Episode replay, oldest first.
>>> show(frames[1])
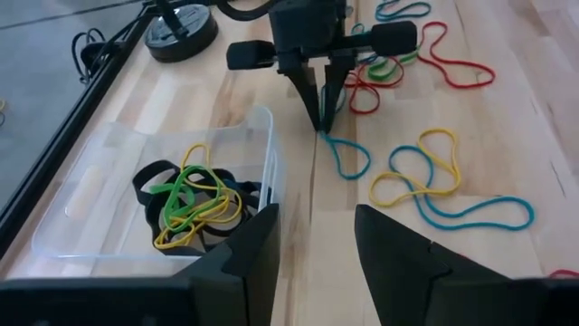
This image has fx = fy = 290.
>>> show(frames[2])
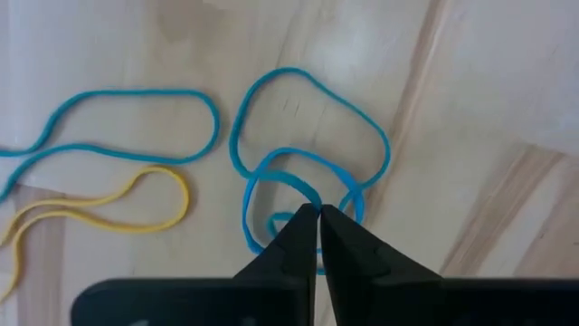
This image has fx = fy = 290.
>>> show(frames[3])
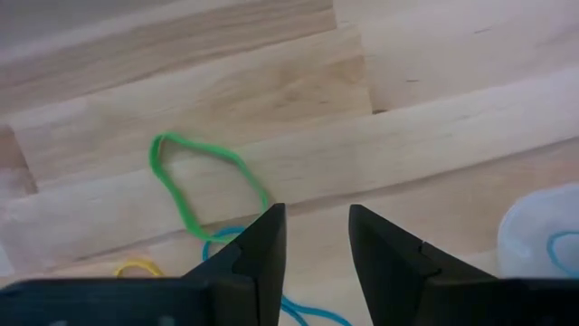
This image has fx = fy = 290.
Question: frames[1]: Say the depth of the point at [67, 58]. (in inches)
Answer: 99.4 inches

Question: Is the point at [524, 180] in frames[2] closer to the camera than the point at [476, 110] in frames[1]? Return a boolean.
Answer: true

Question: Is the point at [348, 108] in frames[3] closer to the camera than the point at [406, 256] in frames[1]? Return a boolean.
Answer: false

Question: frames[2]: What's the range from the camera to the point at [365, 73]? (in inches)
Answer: 5.0 inches

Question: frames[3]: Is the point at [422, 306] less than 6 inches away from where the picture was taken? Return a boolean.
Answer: true

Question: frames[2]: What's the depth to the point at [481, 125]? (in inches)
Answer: 5.4 inches

